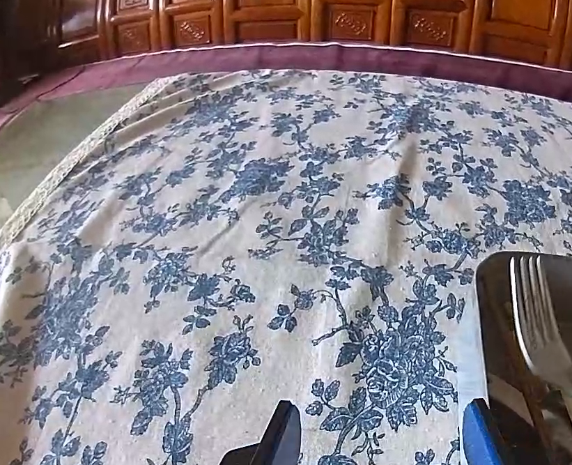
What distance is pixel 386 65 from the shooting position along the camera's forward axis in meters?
0.927

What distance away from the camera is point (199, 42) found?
123.0cm

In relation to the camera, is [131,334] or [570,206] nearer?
[131,334]

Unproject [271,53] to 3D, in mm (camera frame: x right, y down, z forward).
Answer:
(-56, -464, 1048)

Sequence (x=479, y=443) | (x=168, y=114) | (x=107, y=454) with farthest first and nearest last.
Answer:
(x=168, y=114) → (x=107, y=454) → (x=479, y=443)

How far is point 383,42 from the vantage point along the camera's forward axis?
1.105 metres

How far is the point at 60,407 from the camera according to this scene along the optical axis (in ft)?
0.711

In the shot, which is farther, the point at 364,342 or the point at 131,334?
the point at 131,334

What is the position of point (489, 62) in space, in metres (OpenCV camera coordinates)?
(0.488, -0.458, 0.951)

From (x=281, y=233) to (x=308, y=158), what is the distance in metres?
0.106

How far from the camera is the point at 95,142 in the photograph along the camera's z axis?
47.8cm

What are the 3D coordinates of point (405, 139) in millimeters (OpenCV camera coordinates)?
(113, -94, 404)

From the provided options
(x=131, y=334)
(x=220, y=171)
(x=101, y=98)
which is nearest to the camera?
(x=131, y=334)

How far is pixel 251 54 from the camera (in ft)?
3.471

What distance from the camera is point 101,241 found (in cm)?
32.9

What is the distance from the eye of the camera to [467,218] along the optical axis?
0.305 meters

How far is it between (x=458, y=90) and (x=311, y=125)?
21.9cm

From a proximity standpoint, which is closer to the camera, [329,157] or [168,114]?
[329,157]

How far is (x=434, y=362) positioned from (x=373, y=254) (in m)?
0.090

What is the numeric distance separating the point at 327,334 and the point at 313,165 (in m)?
0.184

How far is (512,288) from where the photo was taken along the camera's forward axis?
194mm

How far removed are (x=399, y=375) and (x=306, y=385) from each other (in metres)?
0.050

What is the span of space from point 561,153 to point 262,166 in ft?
1.019
